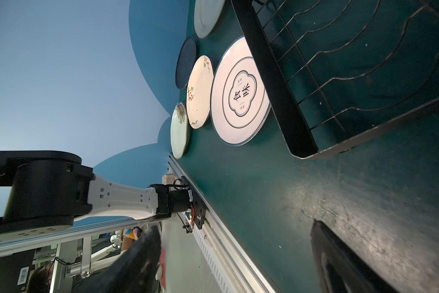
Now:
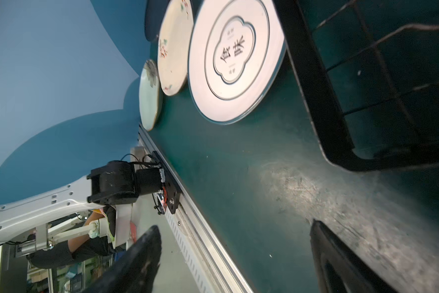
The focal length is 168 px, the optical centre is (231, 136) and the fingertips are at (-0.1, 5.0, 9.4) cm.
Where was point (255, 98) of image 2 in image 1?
[259, 124]
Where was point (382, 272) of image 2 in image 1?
[352, 237]
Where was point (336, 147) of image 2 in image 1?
[301, 146]
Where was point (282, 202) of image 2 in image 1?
[284, 200]
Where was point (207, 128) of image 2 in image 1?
[226, 151]
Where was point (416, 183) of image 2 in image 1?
[360, 168]
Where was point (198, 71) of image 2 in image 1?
[218, 109]
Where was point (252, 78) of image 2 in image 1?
[256, 111]
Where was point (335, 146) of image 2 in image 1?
[300, 145]
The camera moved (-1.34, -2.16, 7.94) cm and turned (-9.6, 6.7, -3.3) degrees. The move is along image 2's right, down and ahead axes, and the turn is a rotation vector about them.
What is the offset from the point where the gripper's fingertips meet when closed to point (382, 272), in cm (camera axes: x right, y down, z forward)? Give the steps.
In image 1: (352, 237)
Lens distortion: small
Without the rotation = (352, 237) rotated by (9.6, -6.7, 3.3) degrees = (312, 202)
Shift in x = 312 - 382 = -70 px
Pixels from centre = 312 - 231 = 81 px
Depth = (focal length * move right - pixels from centre * move ahead) / shift = (168 * (-1.34) - 81 * 7.94) / (-70) = (-225.12 - 643.14) / (-70) = -868.26 / (-70) = 12.4 cm
Right of the camera: about 11.1 cm
Down from the camera: about 9.4 cm
From the fingertips = (right, down, depth) - fingertips = (11.1, 9.4, 12.4) - (-0.1, 5.0, 9.4) = (11.2, 4.4, 3.0) cm
Between the fingers? no
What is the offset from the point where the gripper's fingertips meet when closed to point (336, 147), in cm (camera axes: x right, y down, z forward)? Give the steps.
In image 1: (301, 146)
Lens distortion: small
Without the rotation = (301, 146) rotated by (9.6, -6.7, 3.3) degrees = (279, 121)
Shift in x = 279 - 336 = -57 px
Pixels from centre = 279 - 231 = 48 px
Depth = (focal length * move right - pixels from centre * move ahead) / shift = (168 * (-1.34) - 48 * 7.94) / (-57) = (-225.12 - 381.12) / (-57) = -606.24 / (-57) = 10.6 cm
Right of the camera = (x - centre x) * depth / focal length = (336 - 231) * 10.6 / 168 = 6.6 cm
Down from the camera = (y - centre y) * depth / focal length = (147 - 136) * 10.6 / 168 = 0.7 cm
From the fingertips = (right, down, depth) - fingertips = (6.6, 0.7, 10.6) - (-0.1, 5.0, 9.4) = (6.7, -4.3, 1.2) cm
Between the fingers? no
